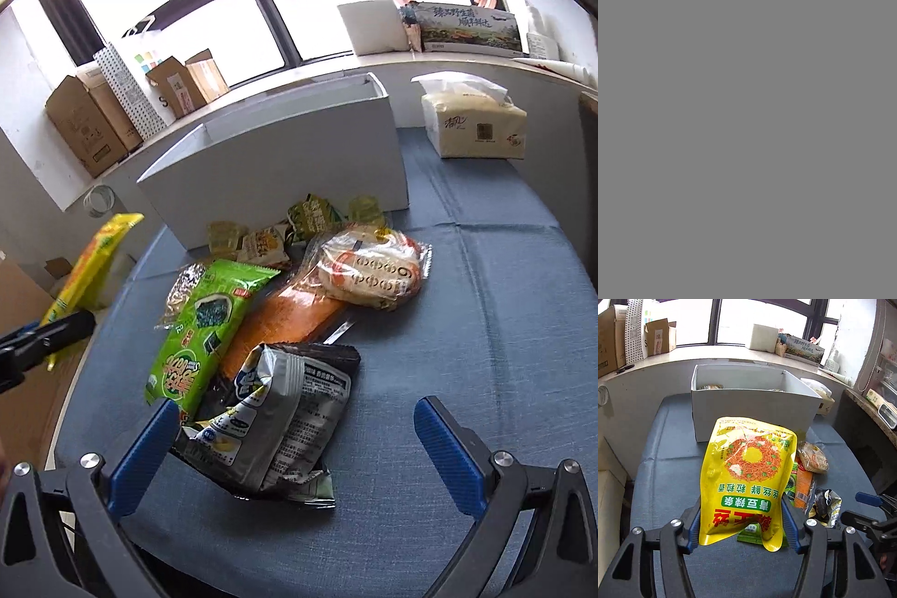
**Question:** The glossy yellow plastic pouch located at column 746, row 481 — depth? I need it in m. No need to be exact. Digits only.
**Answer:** 0.10

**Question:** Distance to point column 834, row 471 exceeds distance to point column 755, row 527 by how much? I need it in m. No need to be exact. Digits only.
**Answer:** 0.12

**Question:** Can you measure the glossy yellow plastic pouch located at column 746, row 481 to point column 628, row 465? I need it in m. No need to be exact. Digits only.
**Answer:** 0.85

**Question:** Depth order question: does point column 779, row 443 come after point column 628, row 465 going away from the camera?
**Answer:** No.

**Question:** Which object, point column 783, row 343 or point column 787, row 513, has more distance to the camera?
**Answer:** point column 783, row 343

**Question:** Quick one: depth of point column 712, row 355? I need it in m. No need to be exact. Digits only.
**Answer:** 0.43

